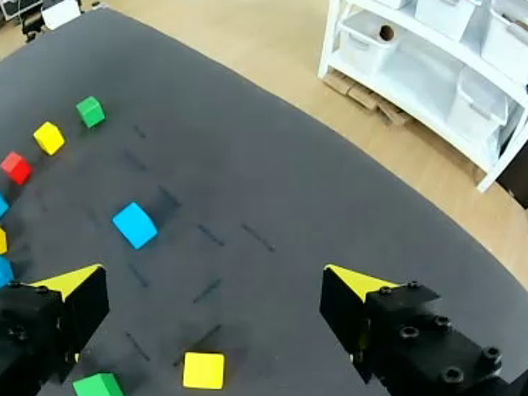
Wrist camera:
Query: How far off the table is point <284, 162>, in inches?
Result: 0.0 inches.
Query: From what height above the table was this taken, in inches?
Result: 11.1 inches.
